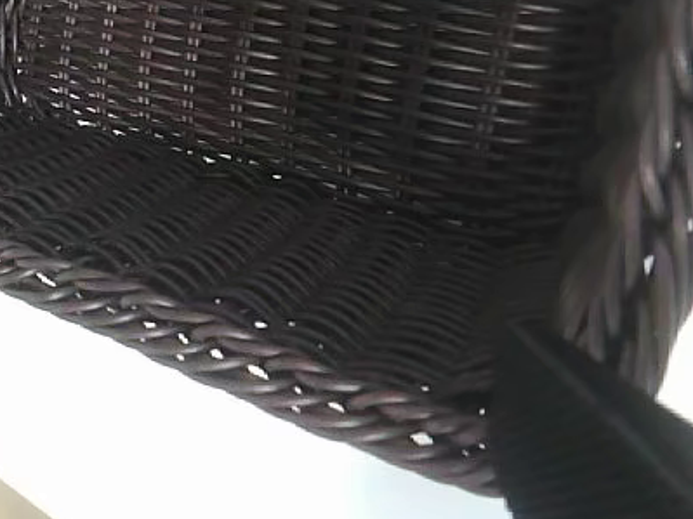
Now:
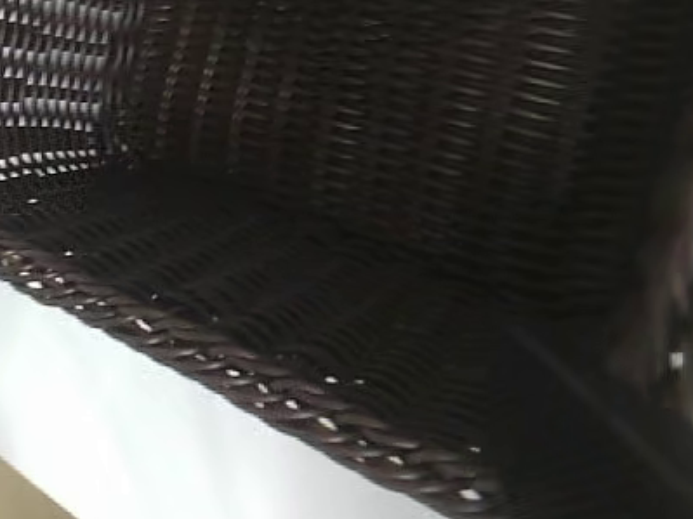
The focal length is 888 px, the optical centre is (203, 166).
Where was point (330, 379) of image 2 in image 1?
[260, 324]
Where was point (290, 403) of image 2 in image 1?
[215, 352]
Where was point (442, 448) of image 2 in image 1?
[389, 390]
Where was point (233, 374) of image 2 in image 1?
[149, 325]
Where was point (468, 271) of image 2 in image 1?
[401, 203]
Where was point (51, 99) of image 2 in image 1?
out of view
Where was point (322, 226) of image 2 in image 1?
[243, 166]
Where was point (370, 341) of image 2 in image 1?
[301, 280]
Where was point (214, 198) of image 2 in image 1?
[124, 144]
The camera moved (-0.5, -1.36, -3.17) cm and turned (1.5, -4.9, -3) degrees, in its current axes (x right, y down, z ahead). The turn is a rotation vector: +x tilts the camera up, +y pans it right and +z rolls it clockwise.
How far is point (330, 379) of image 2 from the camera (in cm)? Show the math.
Match in image 1: (260, 324)
Lens distortion: small
With the camera's turn undone = (260, 324) rotated by (-1.5, 4.9, 3) degrees = (328, 354)
Parallax in y = 354 - 379 = -25 px
Pixels from centre = 354 - 166 = 188 px
Depth = (focal length * move down - pixels from centre * move ahead) / parallax = (888 * (-1.36) - 188 * (-3.17)) / (-25) = (-1207.68 - (-595.96)) / (-25) = -611.72 / (-25) = 24.5 cm
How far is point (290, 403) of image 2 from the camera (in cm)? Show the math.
Match in image 1: (215, 352)
Lens distortion: small
With the camera's turn undone = (215, 352) rotated by (-1.5, 4.9, 3) degrees = (281, 380)
Parallax in y = 380 - 403 = -23 px
Pixels from centre = 380 - 166 = 214 px
Depth = (focal length * move down - pixels from centre * move ahead) / parallax = (888 * (-1.36) - 214 * (-3.17)) / (-23) = (-1207.68 - (-678.38)) / (-23) = -529.3 / (-23) = 23.0 cm
